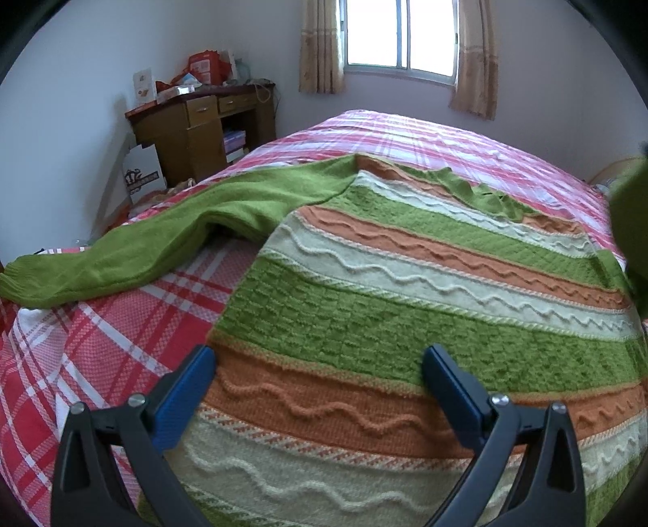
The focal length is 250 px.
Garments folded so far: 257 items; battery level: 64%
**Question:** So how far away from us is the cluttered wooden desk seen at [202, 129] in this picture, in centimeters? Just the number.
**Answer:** 116.6

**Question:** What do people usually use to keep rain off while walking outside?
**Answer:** An umbrella

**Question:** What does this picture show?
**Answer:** A striped knitted sweater is spread out on a bed with a red and white plaid cover, with two gripper jaws in the foreground.

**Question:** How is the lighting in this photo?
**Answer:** Daylight comes through the window, which looks washed out and overly bright.

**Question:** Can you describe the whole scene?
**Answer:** This is a bedroom with pale walls, where a knitted garment lies across a bed covered in plaid fabric. A wooden desk with things piled on it stands in the back corner, near a window with patterned curtains. Dark gripper jaws reach in from the bottom of the view.

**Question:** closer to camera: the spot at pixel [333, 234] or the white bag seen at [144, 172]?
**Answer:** spot at pixel [333, 234]

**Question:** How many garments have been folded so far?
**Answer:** 257 items

